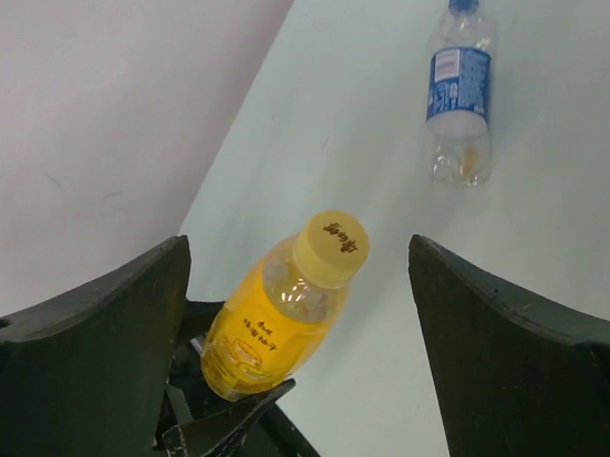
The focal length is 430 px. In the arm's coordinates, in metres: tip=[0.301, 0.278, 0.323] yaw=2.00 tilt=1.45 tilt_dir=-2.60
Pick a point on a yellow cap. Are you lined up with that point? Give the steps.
Yellow cap: pixel (330, 247)
Where the gripper would land if it went straight down: (552, 355)
Offset right in the picture: about -0.016 m
Offset up in the picture: about 0.015 m
Picture right, in the arm's axes = (cos(yaw), sin(yaw)) = (cos(2.00), sin(2.00)) = (-0.416, 0.909)
Picture up, in the arm's axes = (-sin(yaw), cos(yaw)) = (-0.909, -0.416)
Move = offset right * picture right + offset up * picture up = -0.016 * (-0.416, 0.909) + 0.015 * (-0.909, -0.416) = (-0.007, -0.021) m
New position = tip + move = (0.301, 0.278) + (-0.007, -0.021) = (0.294, 0.257) m
Length of the move = sqrt((-0.007)^2 + (-0.021)^2) = 0.022 m
Lined up (within 0.02 m)? 0.022 >= 0.02, so no
